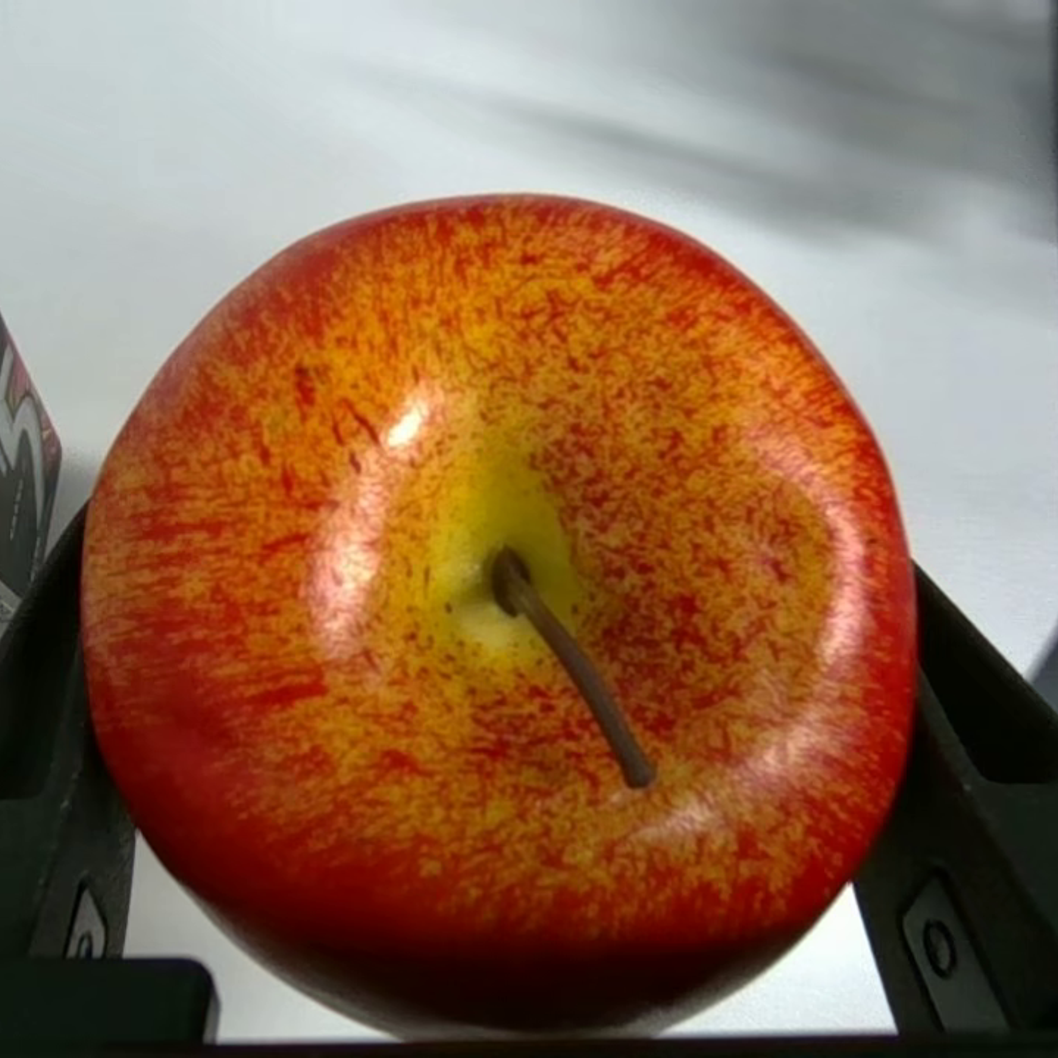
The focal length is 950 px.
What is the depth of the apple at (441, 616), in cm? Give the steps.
True size ~ 6.5 cm
Edge pixels: (82, 626), (913, 603)
Apparent size = sqrt((913 - 82)**2 + (626 - 603)**2) = 831 px
Depth = focal length * true size / apparent size = 950 * 6.5 / 831 = 7.4 cm
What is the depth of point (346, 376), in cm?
7.2
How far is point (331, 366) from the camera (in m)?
0.072
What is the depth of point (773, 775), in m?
0.068
